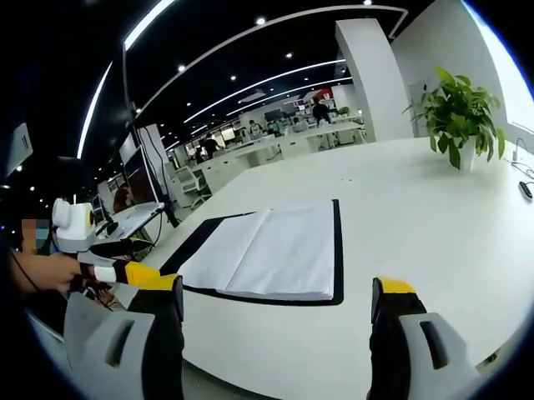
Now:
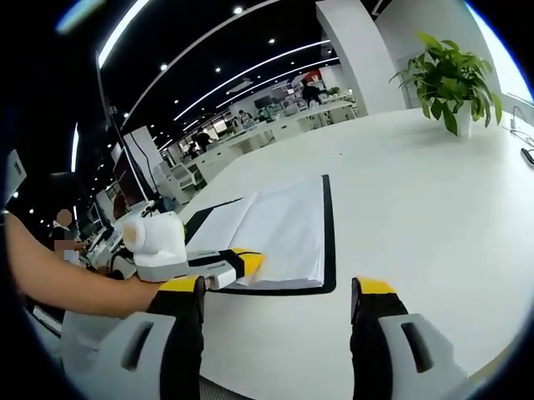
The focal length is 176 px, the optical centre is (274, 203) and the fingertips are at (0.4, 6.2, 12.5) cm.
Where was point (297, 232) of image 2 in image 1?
[309, 251]
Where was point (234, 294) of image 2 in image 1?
[247, 302]
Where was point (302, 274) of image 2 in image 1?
[313, 288]
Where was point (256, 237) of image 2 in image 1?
[270, 253]
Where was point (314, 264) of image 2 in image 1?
[324, 280]
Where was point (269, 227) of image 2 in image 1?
[282, 244]
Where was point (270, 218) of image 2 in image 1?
[283, 236]
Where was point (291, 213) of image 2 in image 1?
[303, 233]
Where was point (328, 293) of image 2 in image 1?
[336, 305]
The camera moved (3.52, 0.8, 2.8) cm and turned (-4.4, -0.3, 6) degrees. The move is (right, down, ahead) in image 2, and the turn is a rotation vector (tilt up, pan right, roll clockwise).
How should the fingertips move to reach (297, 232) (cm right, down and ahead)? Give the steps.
Same point in image 1: (309, 251)
Lens distortion: too large to triangulate
Depth ≈ 28.7 cm
Right of the camera ≈ 3.8 cm
Down from the camera ≈ 4.9 cm
From the fingertips = (right, down, depth) - fingertips = (3.8, 4.9, 28.7) - (0.4, 6.2, 12.5) = (3.4, -1.3, 16.2) cm
Is that point where the fingertips would close? no
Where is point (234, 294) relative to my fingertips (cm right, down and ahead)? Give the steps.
Same point in image 1: (247, 302)
Lens distortion: too large to triangulate
Depth ≈ 24.1 cm
Right of the camera ≈ -6.2 cm
Down from the camera ≈ 14.1 cm
From the fingertips = (right, down, depth) - fingertips = (-6.2, 14.1, 24.1) - (0.4, 6.2, 12.5) = (-6.6, 7.9, 11.6) cm
Is that point where the fingertips would close? no
